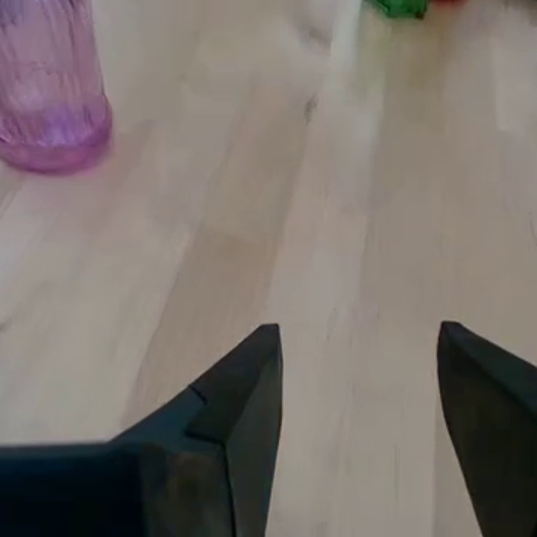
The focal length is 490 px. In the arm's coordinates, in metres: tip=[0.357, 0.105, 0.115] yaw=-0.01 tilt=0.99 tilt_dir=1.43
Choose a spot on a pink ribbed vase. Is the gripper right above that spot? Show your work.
Pink ribbed vase: at (21, 39)
Going straight down, the gripper lands at: (275, 474)
Gap right in the picture ≈ -0.130 m
Gap up in the picture ≈ 0.151 m
Picture right, in the arm's axes = (cos(yaw), sin(yaw)) = (cos(-0.01), sin(-0.01)) = (1.000, -0.010)
Picture up, in the arm's axes = (-sin(yaw), cos(yaw)) = (0.010, 1.000)
Move = gap right × picture right + gap up × picture up = -0.130 × (1.000, -0.010) + 0.151 × (0.010, 1.000) = (-0.128, 0.152) m
Target = tip + move = (0.357, 0.105) + (-0.128, 0.152) = (0.229, 0.257) m
Distance to move = √((-0.128)² + 0.152²) = 0.199 m
Lined up (within 0.02 m)? 0.199 ≥ 0.02, so no
